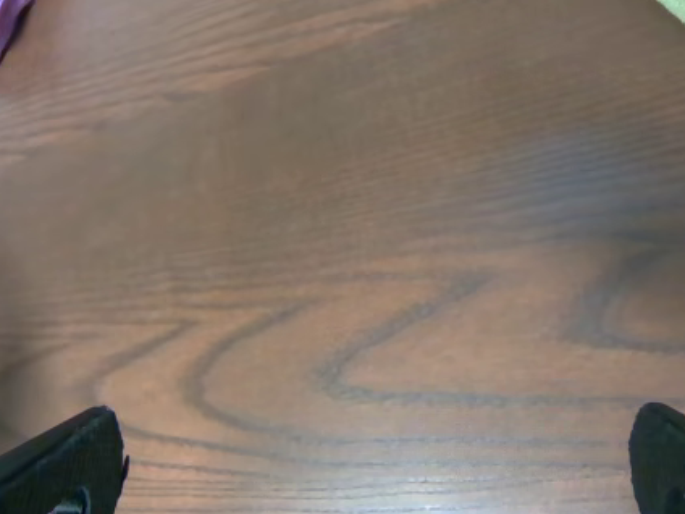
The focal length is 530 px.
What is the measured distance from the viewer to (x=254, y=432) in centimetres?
30.8

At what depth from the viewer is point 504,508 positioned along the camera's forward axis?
9.37 inches

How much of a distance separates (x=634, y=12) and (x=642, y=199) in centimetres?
10.8

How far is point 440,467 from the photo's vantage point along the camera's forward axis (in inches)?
10.07

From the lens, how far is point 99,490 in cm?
9.2

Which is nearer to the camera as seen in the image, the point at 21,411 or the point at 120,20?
the point at 21,411

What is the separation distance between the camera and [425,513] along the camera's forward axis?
25.3 centimetres

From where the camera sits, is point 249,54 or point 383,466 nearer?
point 383,466

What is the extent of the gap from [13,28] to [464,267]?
1.791 ft

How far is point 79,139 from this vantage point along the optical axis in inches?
18.06

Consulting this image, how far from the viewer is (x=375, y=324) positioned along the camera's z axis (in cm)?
29.2

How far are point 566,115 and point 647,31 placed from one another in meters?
0.060

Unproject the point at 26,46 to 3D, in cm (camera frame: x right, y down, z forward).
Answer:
(-32.1, -21.5, 54.5)

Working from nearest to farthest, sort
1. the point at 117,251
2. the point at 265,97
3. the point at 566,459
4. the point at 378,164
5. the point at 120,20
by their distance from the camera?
1. the point at 566,459
2. the point at 378,164
3. the point at 265,97
4. the point at 117,251
5. the point at 120,20

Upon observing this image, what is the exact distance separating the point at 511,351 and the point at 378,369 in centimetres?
7.1

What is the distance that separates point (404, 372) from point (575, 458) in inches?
3.57

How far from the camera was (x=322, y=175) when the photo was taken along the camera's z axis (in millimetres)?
335

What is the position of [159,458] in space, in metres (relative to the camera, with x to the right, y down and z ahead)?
(-0.114, 0.126, 0.334)

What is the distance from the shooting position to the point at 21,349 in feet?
1.372

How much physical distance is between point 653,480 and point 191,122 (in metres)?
0.386

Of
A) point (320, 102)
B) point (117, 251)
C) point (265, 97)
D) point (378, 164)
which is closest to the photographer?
point (378, 164)

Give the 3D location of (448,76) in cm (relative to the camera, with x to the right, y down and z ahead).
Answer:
(6.4, -10.9, 31.3)

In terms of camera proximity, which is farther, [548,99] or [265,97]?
[265,97]
